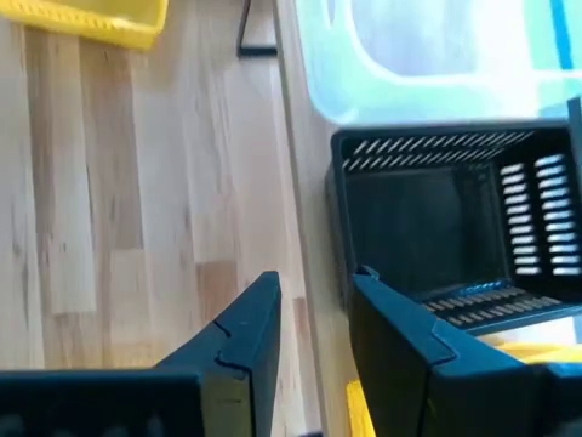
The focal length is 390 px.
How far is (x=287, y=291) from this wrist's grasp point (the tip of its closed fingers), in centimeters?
28.5

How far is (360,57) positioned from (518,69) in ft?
0.41

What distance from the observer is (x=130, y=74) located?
36.4cm

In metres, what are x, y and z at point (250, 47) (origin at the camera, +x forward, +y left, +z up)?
(0.398, 0.042, 0.172)

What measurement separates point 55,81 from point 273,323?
36.6 centimetres

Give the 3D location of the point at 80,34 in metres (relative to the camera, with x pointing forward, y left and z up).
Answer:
(0.349, 0.191, 0.166)

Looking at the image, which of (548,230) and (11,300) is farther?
(11,300)

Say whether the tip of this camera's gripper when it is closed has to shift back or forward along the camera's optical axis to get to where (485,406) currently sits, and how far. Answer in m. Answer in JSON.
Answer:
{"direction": "back", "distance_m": 0.061}

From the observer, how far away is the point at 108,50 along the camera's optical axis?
361 millimetres

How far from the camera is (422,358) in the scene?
0.06m

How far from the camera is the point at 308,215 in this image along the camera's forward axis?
24.5 centimetres

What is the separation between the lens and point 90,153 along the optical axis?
34.9 cm

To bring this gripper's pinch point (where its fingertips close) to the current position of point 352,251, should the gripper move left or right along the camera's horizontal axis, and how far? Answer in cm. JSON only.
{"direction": "right", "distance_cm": 2.3}

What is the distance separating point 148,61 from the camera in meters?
0.37

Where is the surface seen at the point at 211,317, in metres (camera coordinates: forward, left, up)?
(0.367, 0.075, -0.093)

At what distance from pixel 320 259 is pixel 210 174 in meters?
0.18

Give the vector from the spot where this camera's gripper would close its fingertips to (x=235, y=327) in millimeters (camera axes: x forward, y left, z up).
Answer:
(-38, 17, -1)

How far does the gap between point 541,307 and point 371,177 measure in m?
0.12

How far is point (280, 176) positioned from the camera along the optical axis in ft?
1.30

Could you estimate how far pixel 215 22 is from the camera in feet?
1.28

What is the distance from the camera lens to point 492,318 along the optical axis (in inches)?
8.65

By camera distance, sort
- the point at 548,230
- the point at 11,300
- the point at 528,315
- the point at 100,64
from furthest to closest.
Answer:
the point at 100,64
the point at 11,300
the point at 548,230
the point at 528,315

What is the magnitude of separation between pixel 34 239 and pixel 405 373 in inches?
13.96

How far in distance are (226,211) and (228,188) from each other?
0.89 inches

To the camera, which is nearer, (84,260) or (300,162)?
(300,162)

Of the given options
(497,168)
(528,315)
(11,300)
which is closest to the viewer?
(528,315)

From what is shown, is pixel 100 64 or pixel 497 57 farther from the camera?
pixel 100 64
